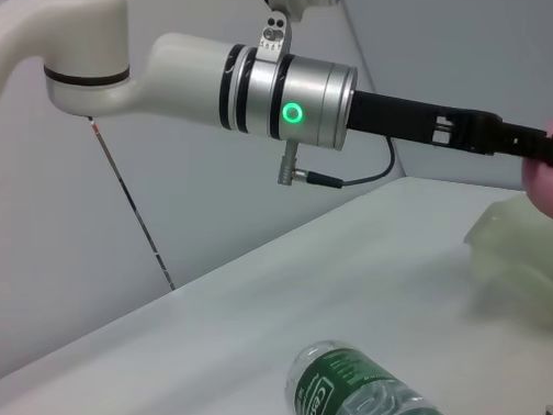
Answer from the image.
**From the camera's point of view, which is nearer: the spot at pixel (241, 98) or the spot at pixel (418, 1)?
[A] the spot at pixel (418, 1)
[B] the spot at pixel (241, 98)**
B

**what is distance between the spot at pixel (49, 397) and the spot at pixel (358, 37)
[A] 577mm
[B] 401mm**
A

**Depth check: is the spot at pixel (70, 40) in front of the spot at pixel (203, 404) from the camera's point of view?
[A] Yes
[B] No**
A

